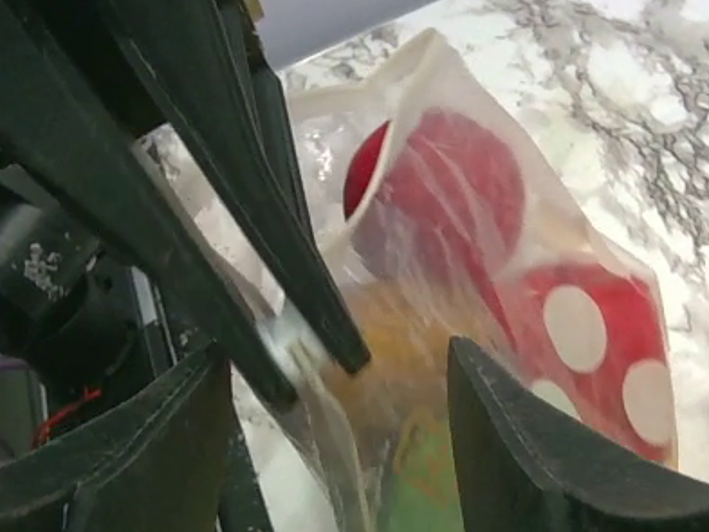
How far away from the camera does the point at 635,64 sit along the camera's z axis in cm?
53.2

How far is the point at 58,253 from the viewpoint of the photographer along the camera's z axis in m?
0.385

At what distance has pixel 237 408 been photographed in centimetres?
42.7

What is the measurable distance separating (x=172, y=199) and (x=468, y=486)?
0.228 feet

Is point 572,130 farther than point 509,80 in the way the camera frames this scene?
No

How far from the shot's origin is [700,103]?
489 mm

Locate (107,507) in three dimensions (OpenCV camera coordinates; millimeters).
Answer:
(-26, 26, 76)

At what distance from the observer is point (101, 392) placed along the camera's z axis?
1.497ft

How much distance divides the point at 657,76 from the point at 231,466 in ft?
1.328

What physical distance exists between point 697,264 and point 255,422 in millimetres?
275

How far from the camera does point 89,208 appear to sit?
115 millimetres

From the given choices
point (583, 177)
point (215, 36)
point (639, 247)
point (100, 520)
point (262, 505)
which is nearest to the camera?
point (100, 520)

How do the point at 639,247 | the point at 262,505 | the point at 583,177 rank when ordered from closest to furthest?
the point at 262,505
the point at 639,247
the point at 583,177

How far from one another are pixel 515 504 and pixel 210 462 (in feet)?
0.201

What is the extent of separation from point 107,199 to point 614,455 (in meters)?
0.085

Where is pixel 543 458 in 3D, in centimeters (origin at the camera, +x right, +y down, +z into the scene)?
(2.2, 2.3, 8.2)

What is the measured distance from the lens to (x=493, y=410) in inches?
3.96

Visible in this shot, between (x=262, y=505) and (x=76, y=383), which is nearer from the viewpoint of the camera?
(x=262, y=505)

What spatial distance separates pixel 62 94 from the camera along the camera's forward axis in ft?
0.357

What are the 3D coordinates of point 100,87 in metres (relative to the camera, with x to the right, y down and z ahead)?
(-0.042, -0.029, 0.116)

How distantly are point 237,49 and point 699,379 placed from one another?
0.318 metres

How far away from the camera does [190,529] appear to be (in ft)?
0.358

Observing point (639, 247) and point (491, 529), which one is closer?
point (491, 529)
